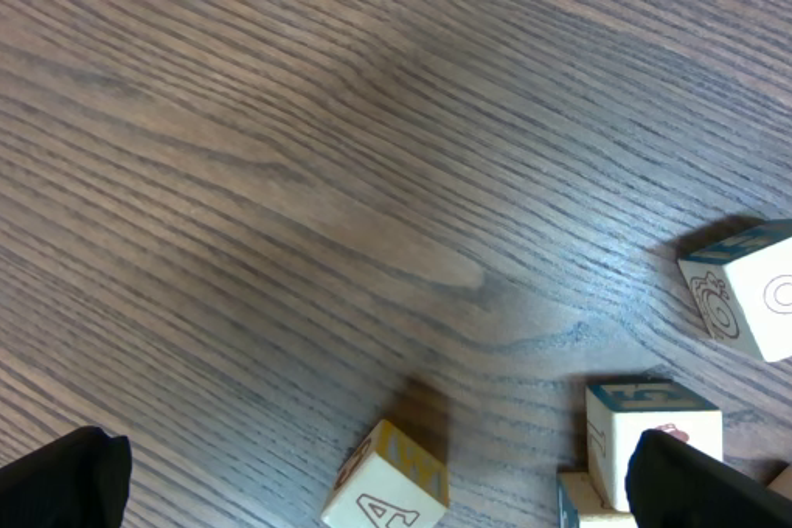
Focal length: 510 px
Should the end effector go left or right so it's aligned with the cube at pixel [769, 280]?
For the cube at pixel [769, 280], it's right.
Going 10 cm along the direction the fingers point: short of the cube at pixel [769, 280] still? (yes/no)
No
